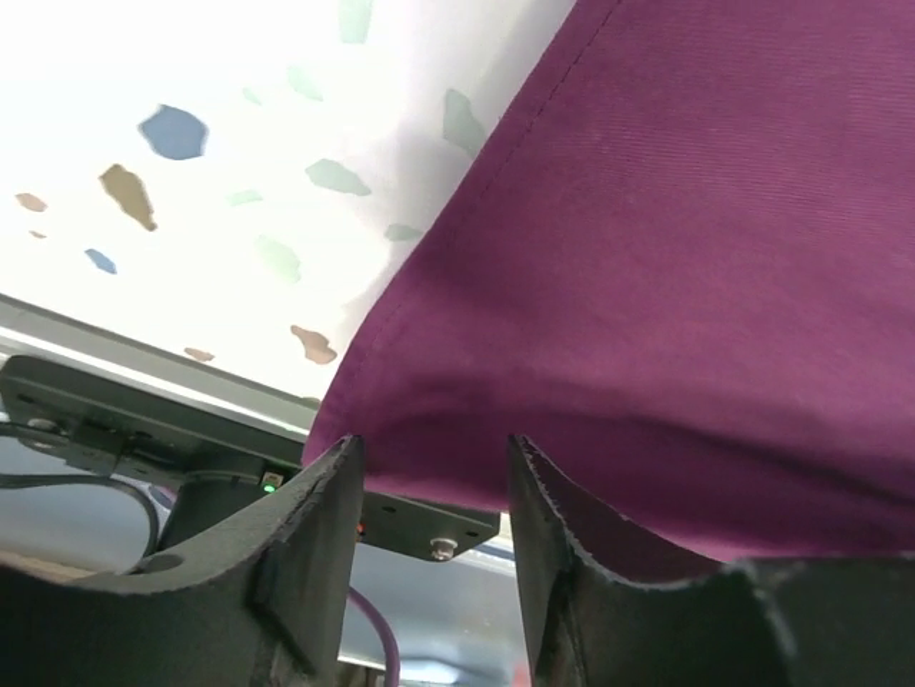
how much left or right till im lined up with the cloth at pixel 659,286
In m, please. No need to be exact.
0.05 to the right
Give the depth of the cloth at pixel 659,286 relative to the camera. In m, please. No need to be exact.
0.13
